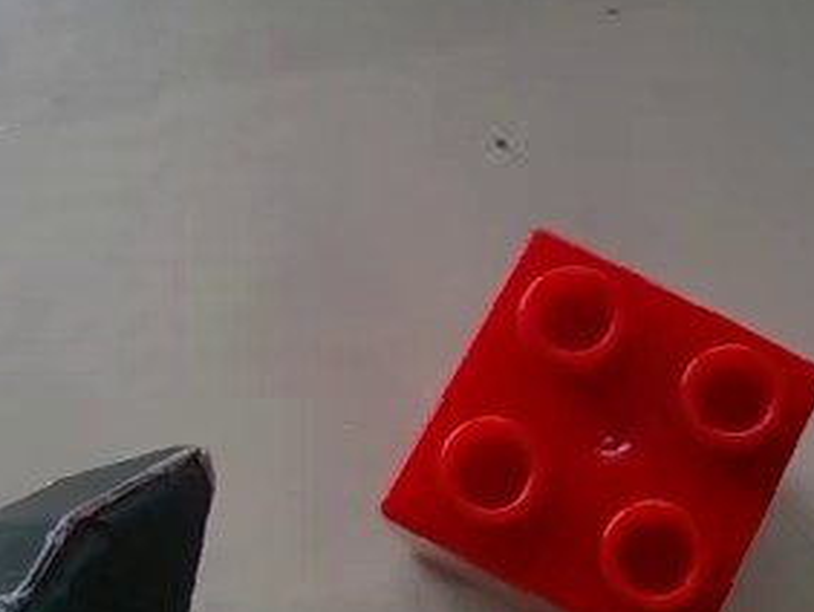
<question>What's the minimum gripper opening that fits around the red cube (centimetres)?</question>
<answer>3.1</answer>
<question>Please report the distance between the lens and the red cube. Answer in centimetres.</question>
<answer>10.5</answer>
